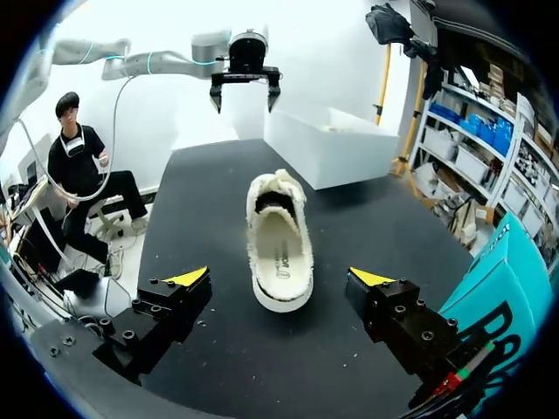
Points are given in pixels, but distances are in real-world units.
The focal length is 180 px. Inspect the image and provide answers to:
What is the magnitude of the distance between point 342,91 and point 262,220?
1.740 meters

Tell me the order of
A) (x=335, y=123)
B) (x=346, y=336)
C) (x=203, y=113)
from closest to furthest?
(x=346, y=336), (x=335, y=123), (x=203, y=113)

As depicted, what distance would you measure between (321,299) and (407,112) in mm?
2310

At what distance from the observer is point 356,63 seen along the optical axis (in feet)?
4.095

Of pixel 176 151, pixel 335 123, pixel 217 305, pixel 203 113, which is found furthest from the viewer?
pixel 203 113

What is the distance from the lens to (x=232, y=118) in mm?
1309

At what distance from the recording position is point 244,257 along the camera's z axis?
0.268 meters

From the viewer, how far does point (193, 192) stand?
1.295ft

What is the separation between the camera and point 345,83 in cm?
137.1

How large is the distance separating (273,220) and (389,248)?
0.222 m

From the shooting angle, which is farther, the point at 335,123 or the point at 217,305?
the point at 335,123

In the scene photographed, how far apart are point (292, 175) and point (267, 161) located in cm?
10.9

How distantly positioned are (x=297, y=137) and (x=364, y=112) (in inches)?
65.04

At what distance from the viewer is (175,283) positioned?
8.1cm

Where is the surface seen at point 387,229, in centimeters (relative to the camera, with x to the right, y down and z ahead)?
(21.8, 4.4, 33.2)

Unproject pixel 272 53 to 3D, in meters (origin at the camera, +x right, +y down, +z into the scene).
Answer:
(-0.069, -1.204, 1.070)

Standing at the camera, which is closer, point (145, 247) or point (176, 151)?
point (145, 247)

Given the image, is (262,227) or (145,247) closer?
(262,227)

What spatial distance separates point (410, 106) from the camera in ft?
4.958

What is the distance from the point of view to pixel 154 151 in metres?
1.199

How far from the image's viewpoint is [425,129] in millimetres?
1530

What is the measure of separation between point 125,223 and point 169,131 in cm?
87.9

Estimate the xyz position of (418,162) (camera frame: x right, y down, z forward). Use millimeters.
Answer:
(1922, -626, 1994)
